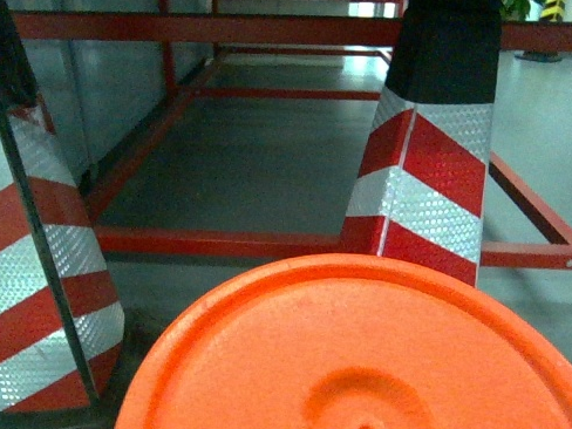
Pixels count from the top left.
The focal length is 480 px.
The depth of pixel x=413, y=73 exceeds that of the orange round-topped capacitor seen at x=372, y=408 by four hundred thirty-four millimetres.
The distance between the camera and pixel x=529, y=292 comes out to one thousand ninety-six millimetres.
From the viewpoint of this photo, pixel x=73, y=267 is five hundred ninety-eight millimetres away.
